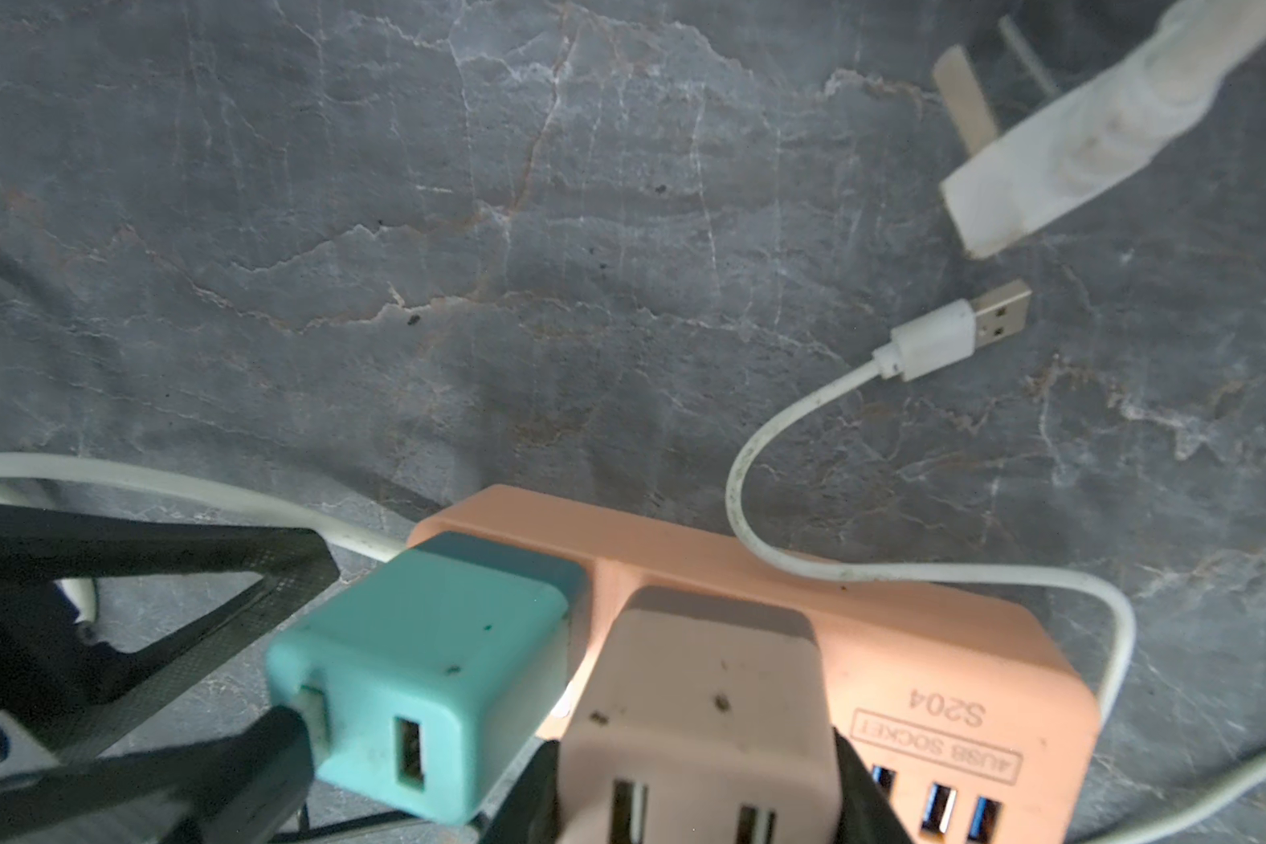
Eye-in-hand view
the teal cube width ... 4.6 centimetres
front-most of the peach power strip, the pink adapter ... the pink adapter
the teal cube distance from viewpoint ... 8.8 centimetres
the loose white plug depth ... 8.9 centimetres
